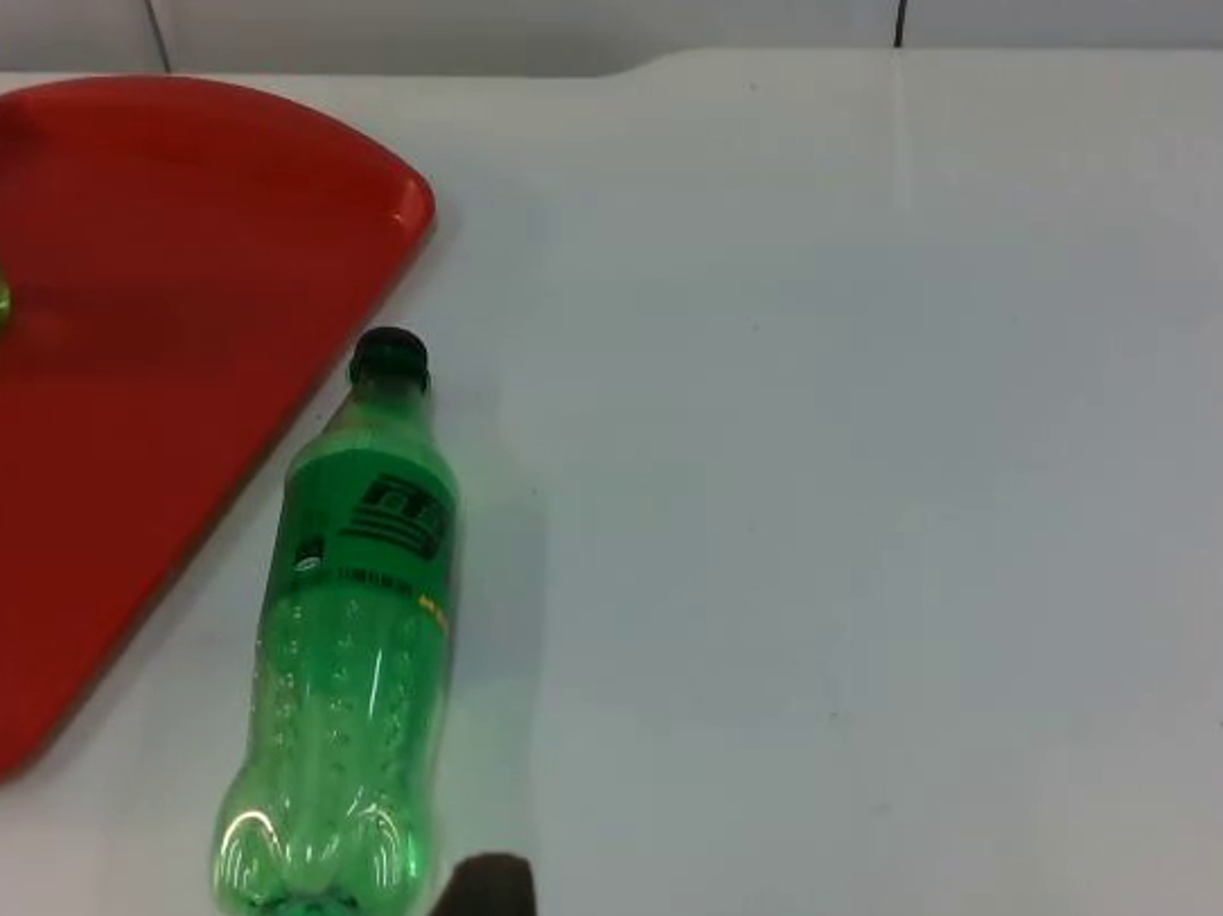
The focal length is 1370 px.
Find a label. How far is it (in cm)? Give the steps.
Pixel: (368, 522)
Opposite edges: (281, 522), (453, 548)
Apparent size = sqrt((453 - 281)^2 + (548 - 522)^2) = 174 px
Physical size: about 5.8 cm
Depth = focal length * physical size / apparent size = 1370 * 5.8 / 174 = 45.7 cm
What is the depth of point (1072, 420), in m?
0.545
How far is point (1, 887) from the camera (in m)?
0.434
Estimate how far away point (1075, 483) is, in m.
0.524
